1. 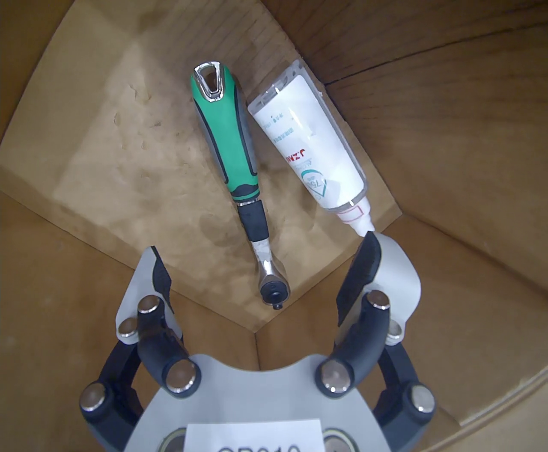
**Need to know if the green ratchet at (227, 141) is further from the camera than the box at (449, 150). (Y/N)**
Y.

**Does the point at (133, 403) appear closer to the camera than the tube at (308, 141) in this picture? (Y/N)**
Y.

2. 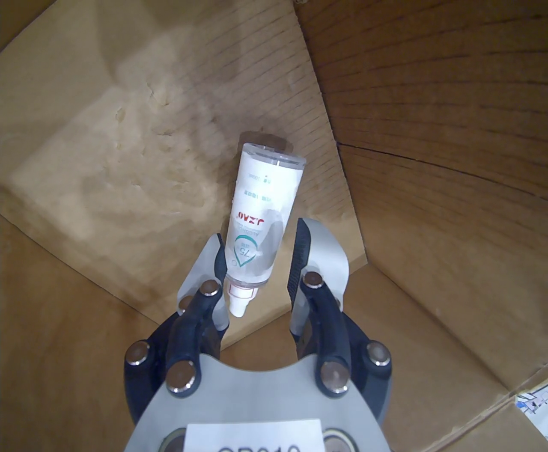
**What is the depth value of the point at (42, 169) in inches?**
4.5 in.

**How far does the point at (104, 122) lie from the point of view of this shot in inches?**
4.4 in.

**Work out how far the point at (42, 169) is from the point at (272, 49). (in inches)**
6.0 in.

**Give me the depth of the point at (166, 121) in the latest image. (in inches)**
4.8 in.

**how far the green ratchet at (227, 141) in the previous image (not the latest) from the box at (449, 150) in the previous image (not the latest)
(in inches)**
4.8 in.

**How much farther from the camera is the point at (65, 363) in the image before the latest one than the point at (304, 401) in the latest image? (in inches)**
2.3 in.

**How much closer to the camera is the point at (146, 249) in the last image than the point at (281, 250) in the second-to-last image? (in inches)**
1.9 in.

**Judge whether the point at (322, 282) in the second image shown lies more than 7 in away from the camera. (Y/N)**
N.

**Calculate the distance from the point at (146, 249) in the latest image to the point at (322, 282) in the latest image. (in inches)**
5.3 in.

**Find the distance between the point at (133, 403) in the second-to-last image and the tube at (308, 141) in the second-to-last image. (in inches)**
5.7 in.

